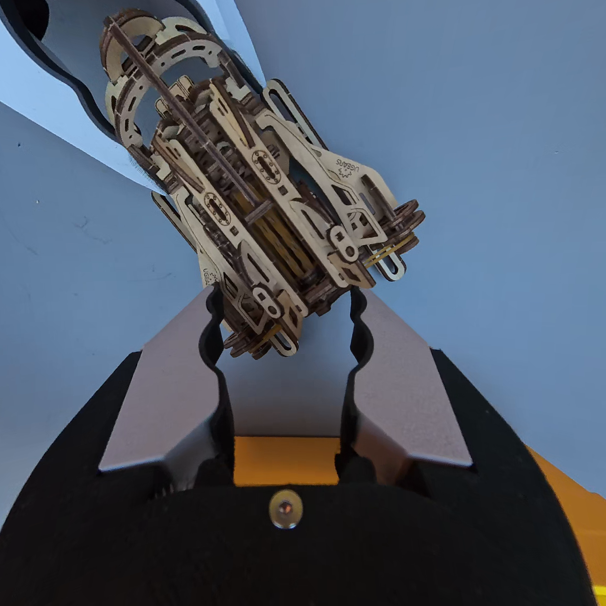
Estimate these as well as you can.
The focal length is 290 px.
Question: Distance of the model @ (263, 195) from the lens?
Answer: 11.2 centimetres

Question: If you stretched a string from the model @ (263, 195) straight to pixel (153, 364), how long would it be?
Answer: 7.3 centimetres

Question: Next, the distance between pixel (97, 277) and pixel (605, 279).
Answer: 33.3 centimetres

Question: Okay, pixel (125, 94) versus pixel (566, 107): which one's closer to the camera?
Answer: pixel (125, 94)

